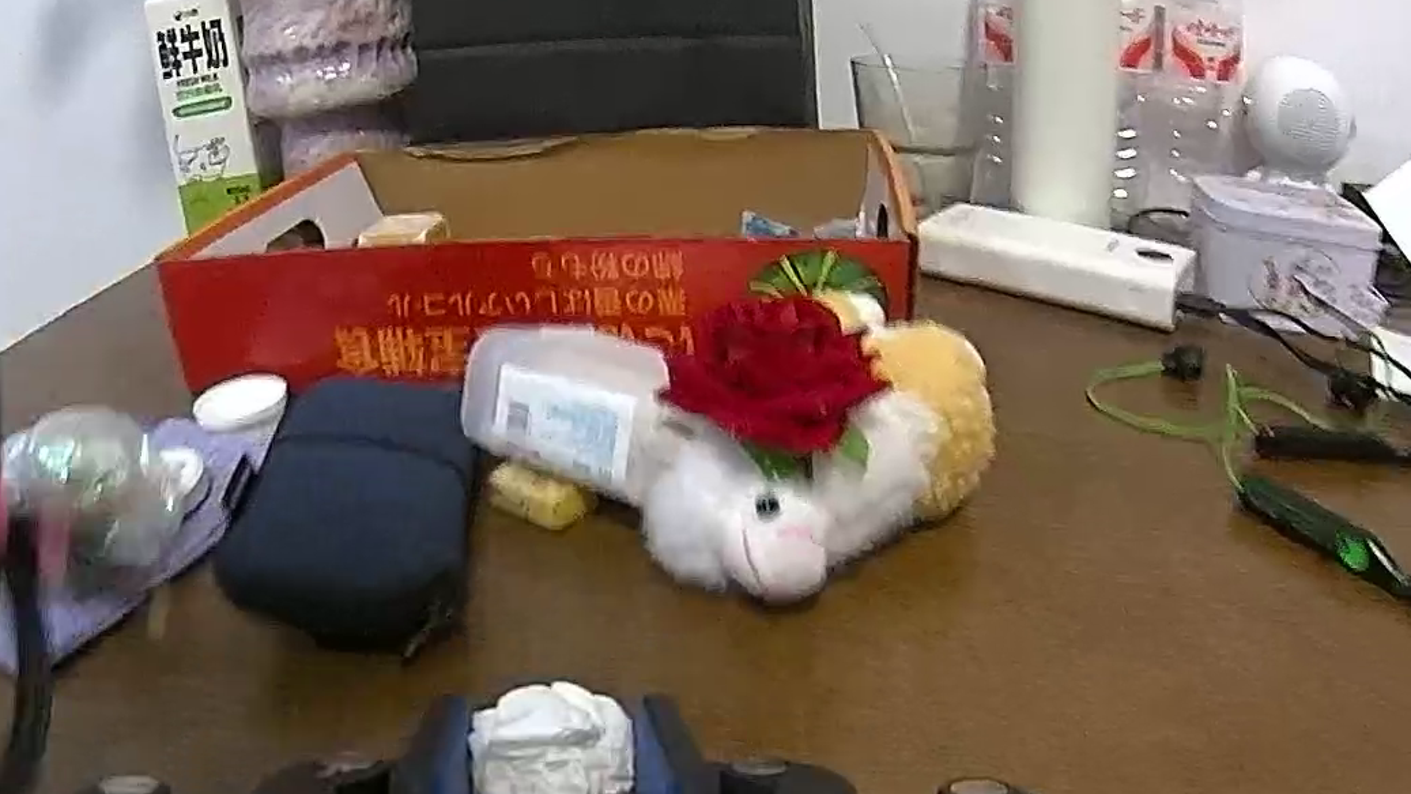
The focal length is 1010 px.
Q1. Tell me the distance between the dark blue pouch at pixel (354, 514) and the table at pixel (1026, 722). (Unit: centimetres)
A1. I get 19.5 centimetres.

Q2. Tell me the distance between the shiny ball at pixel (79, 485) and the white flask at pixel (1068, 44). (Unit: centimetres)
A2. I get 52.2 centimetres.

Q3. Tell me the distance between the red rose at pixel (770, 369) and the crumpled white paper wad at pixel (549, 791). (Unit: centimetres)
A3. I get 16.5 centimetres.

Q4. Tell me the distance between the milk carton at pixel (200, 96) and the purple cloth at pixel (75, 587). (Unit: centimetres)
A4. I get 52.0 centimetres.

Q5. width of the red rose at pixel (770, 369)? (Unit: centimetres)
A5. Around 5.0 centimetres across.

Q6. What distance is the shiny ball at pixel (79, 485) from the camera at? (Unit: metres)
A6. I'd estimate 0.295 metres.

